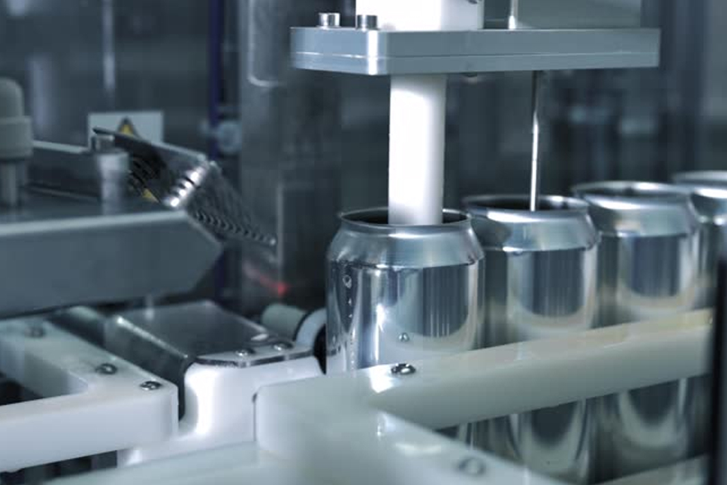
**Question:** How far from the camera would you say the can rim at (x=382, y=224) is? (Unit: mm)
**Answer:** About 782 millimetres.

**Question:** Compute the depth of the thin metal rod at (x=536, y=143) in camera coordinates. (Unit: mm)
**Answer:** The depth is 819 millimetres.

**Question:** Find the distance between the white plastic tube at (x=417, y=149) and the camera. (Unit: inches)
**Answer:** It's about 30.6 inches away.

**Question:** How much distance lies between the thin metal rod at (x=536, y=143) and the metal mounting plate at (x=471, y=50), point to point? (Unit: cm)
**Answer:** About 7.6 centimetres apart.

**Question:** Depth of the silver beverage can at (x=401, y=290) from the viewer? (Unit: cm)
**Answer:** 74.7 centimetres or so.

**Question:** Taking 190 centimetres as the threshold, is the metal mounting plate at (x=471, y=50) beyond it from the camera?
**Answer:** No.

